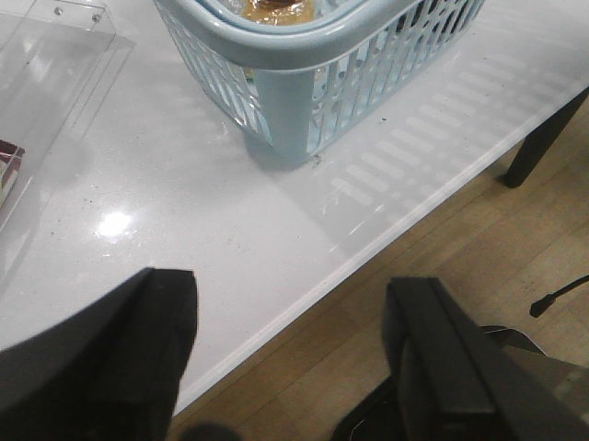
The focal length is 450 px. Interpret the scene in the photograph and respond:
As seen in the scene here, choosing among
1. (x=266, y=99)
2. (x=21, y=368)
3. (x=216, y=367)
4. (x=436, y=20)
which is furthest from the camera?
(x=436, y=20)

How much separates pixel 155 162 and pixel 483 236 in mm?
907

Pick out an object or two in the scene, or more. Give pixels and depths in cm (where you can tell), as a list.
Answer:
- clear acrylic tray (55, 64)
- basket (304, 55): 23.4 cm

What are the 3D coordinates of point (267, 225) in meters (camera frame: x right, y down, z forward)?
(-0.024, 0.022, 0.386)

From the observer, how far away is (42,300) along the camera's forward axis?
1.197ft

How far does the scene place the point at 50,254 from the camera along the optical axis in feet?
1.252

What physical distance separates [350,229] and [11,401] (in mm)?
331

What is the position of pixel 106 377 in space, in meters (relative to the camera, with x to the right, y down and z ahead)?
(-0.033, 0.031, 0.079)

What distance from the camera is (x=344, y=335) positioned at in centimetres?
104.3

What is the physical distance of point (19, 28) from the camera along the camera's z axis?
1.644 ft

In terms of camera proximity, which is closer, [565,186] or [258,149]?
[258,149]

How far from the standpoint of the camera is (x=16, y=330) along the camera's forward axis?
35.5 cm

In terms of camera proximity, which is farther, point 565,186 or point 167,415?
point 565,186

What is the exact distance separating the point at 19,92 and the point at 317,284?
0.359 meters

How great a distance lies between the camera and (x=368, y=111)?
16.46 inches

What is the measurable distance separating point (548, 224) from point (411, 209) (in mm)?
883

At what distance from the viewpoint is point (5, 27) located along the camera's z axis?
19.81 inches

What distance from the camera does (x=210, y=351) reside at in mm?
343
